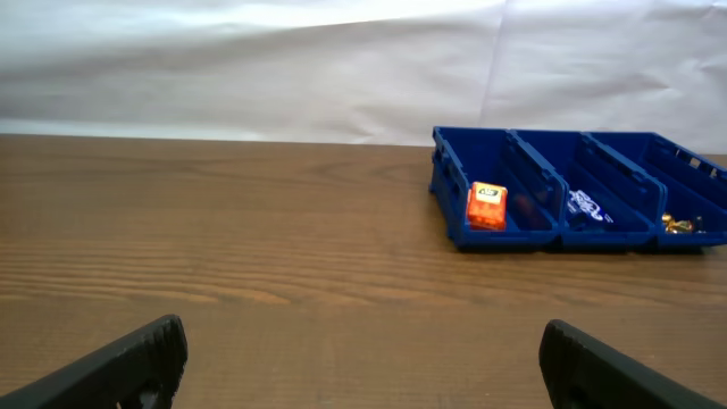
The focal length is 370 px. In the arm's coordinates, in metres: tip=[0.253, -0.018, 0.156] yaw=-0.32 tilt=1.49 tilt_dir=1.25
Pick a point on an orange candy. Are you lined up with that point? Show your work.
Orange candy: pixel (489, 194)
Going straight down, the gripper lands: below the picture
Gap right in the picture ≈ 0.131 m
Gap up in the picture ≈ 0.290 m
Picture right, in the arm's axes = (cos(yaw), sin(yaw)) = (cos(-0.32), sin(-0.32)) = (0.949, -0.315)
Picture up, in the arm's axes = (-sin(yaw), cos(yaw)) = (0.315, 0.949)
Move = gap right * picture right + gap up * picture up = 0.131 * (0.949, -0.315) + 0.290 * (0.315, 0.949) = (0.216, 0.234) m
New position = tip + move = (0.253, -0.018) + (0.216, 0.234) = (0.469, 0.216) m
Distance to move = sqrt(0.216^2 + 0.234^2) = 0.318 m
Lined up (within 0.02 m)? 0.318 >= 0.02, so no
